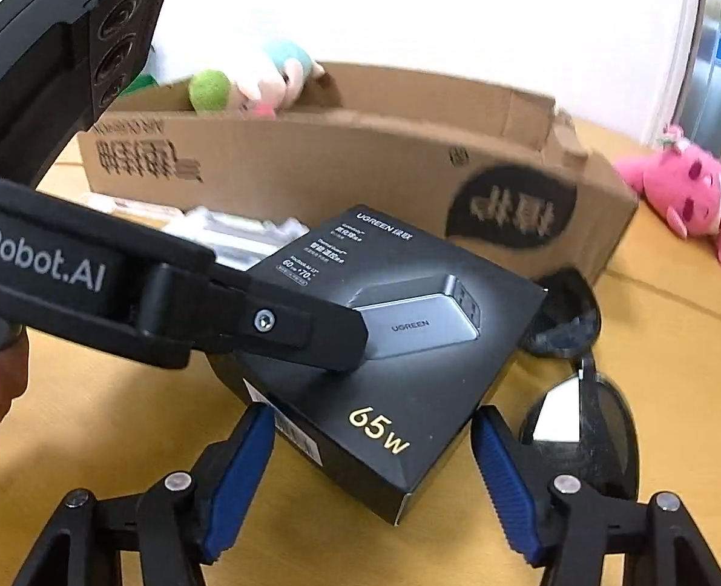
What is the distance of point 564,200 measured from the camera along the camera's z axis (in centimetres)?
17.3

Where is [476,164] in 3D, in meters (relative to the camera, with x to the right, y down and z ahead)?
(0.060, -0.067, 0.179)

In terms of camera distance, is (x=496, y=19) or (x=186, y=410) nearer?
(x=186, y=410)

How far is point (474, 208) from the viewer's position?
19.5 cm

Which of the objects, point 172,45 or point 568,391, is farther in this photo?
point 172,45

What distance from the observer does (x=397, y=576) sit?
0.106 meters

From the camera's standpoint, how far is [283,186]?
22.4 centimetres

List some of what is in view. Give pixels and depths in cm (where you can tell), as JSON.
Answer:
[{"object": "pastel plush", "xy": [260, 82], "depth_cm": 34.9}, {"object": "large open cardboard box", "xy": [369, 173], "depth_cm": 20.1}, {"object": "pink plush", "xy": [696, 197]}]

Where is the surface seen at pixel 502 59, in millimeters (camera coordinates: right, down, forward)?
(364, -616, 782)

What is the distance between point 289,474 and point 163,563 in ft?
0.299

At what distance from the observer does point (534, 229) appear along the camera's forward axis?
189 mm

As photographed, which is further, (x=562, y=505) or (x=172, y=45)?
(x=172, y=45)

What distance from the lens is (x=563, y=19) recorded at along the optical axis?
2.115 ft

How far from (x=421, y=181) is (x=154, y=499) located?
7.33 inches

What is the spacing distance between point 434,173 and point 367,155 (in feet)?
0.123

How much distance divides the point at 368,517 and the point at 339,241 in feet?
0.361

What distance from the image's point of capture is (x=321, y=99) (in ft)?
1.644

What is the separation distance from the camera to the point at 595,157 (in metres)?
0.241
